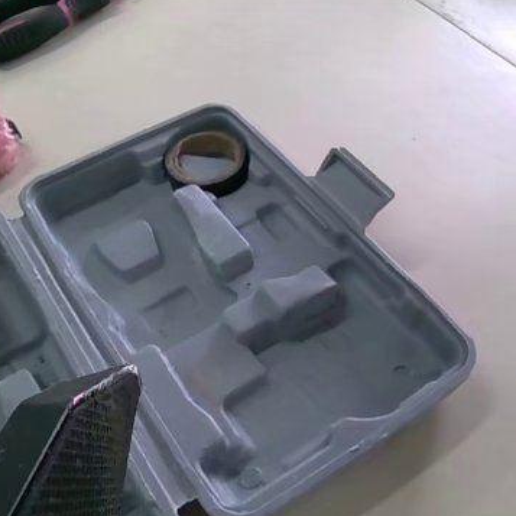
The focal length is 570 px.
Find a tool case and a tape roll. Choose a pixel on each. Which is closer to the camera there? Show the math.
Tool case: at (286, 363), depth ≈ 23.5 cm
Tape roll: at (218, 146), depth ≈ 29.6 cm
Comparison: 23.5 < 29.6
Closer: tool case
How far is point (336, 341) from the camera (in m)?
0.240
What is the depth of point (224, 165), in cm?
28.8
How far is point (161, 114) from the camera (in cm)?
32.5
